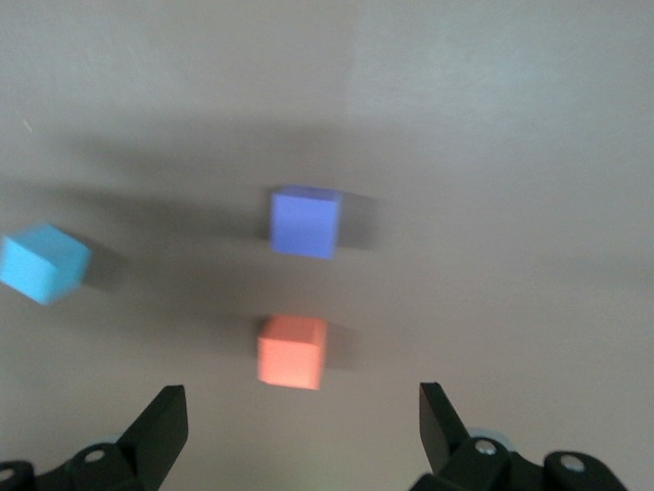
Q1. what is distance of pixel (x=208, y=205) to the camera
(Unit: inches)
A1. roughly 18 inches

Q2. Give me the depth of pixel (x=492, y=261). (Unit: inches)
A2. roughly 18 inches

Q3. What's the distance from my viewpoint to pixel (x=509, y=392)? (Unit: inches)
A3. roughly 20 inches

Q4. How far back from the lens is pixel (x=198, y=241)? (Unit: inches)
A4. roughly 19 inches

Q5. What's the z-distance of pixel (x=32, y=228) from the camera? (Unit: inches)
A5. roughly 20 inches

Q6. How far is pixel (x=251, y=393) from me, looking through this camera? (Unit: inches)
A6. roughly 22 inches

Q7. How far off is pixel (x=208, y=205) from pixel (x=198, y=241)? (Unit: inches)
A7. roughly 2 inches

